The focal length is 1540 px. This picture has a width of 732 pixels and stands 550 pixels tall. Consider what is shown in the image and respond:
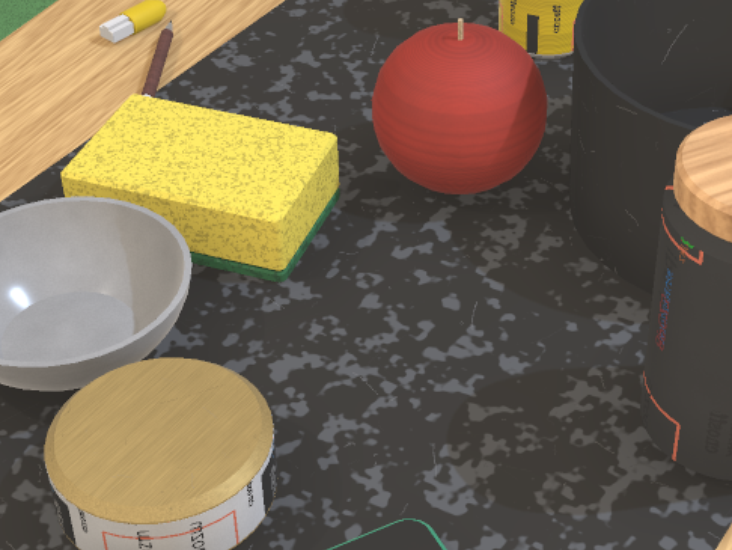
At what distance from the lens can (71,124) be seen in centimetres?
80.9

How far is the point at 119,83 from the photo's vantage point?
83.8cm

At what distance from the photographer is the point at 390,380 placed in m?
0.651

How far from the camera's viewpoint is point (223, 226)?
2.269 feet

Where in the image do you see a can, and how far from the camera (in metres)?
[161,464], 0.571 metres

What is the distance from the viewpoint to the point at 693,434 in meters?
0.587

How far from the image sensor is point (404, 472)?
0.611m

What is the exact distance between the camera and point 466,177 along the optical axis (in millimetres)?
714

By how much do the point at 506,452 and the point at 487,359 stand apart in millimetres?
55

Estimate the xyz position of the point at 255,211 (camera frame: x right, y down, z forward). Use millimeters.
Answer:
(-49, -28, 682)

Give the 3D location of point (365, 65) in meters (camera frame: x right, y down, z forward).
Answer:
(-0.001, -0.114, 0.841)

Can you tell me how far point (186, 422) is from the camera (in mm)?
587

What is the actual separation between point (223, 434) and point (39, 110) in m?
0.303
